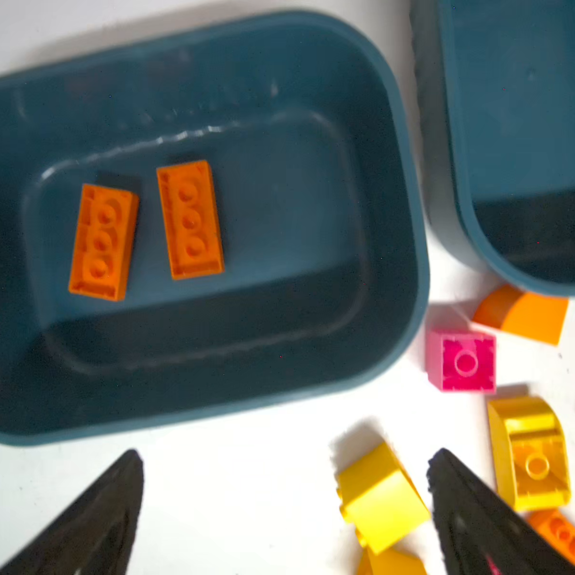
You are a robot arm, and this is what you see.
- If the camera swivels sideways, in which direction, left or right, does the oblong orange lego at pixel (517, 312) get centred before it is lost?
[A] right [B] left
- A
- To have a horizontal scan of the image reach the orange brick at pixel (185, 182) only after the oblong orange lego at pixel (517, 312), should it begin at the right or left edge?
[A] right [B] left
- A
- Cutting away the image from the top down, is the orange brick at pixel (185, 182) gone before the pink brick at pixel (460, 352)?
[A] no [B] yes
- B
- Sweeping a vertical line from the image's left edge toward its right, would it reach the pink brick at pixel (460, 352) before the orange brick at pixel (185, 182)?
[A] no [B] yes
- A
